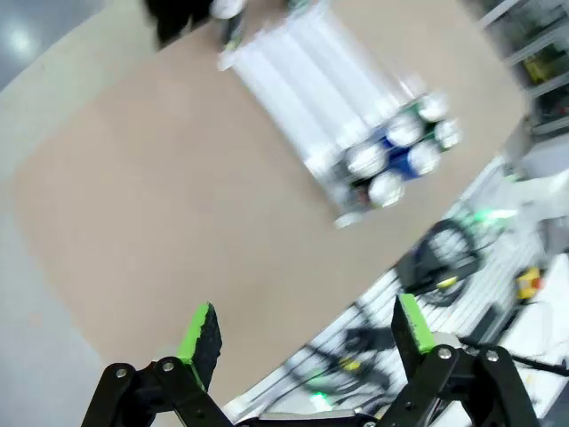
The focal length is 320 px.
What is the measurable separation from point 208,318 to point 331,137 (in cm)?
49.2

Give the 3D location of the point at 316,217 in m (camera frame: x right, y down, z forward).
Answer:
(0.058, 0.001, 0.569)

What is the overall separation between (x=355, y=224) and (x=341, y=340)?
0.31m

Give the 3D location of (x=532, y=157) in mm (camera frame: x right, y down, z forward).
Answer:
(1696, -402, 1717)

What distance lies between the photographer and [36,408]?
1.10 metres

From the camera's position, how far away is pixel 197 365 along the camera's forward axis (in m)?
0.11

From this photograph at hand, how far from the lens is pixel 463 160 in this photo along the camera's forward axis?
0.64 metres

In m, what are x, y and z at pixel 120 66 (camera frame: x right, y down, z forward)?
(-0.816, -0.750, 1.347)

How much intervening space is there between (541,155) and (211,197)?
217.0 centimetres

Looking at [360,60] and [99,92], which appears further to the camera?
[99,92]

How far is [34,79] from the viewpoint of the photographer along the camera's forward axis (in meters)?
1.24

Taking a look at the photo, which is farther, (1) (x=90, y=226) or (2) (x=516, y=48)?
(2) (x=516, y=48)

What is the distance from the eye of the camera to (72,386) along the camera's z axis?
1.19 meters

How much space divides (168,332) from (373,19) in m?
0.76

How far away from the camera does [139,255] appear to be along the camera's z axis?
1.657ft

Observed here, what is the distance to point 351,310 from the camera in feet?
2.37

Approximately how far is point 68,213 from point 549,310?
1.36 m

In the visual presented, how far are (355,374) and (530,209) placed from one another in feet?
2.04

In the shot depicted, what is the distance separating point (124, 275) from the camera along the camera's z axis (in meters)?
0.50

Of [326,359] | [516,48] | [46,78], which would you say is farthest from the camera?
[516,48]

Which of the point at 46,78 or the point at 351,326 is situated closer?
the point at 351,326

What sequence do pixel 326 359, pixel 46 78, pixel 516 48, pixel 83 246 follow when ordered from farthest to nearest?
1. pixel 516 48
2. pixel 46 78
3. pixel 326 359
4. pixel 83 246

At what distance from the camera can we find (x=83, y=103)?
1300mm
